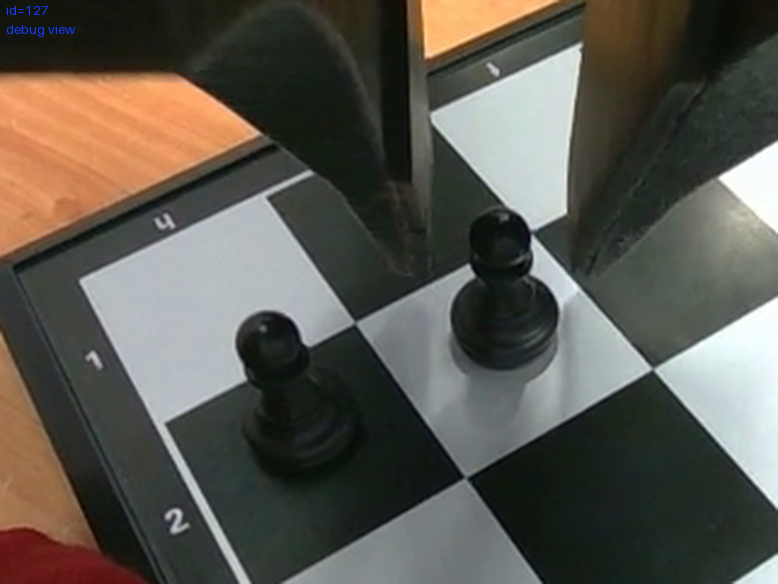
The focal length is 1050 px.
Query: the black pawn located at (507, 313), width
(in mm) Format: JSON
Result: {"answer_mm": 13}
